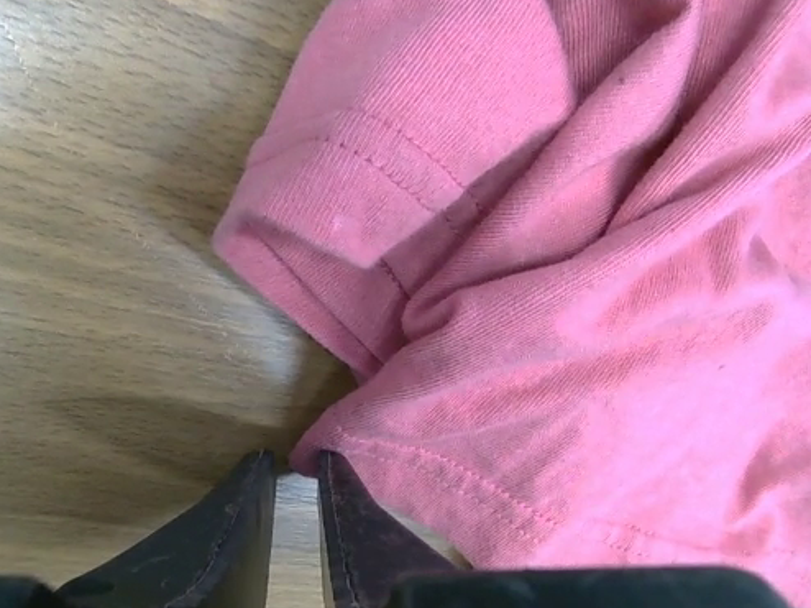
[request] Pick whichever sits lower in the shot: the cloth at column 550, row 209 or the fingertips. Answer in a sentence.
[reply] In the shot, the fingertips appear lower than the cloth at column 550, row 209.
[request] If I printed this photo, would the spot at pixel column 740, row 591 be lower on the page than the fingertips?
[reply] Yes.
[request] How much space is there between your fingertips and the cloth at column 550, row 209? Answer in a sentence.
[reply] Distance is 77 millimetres.
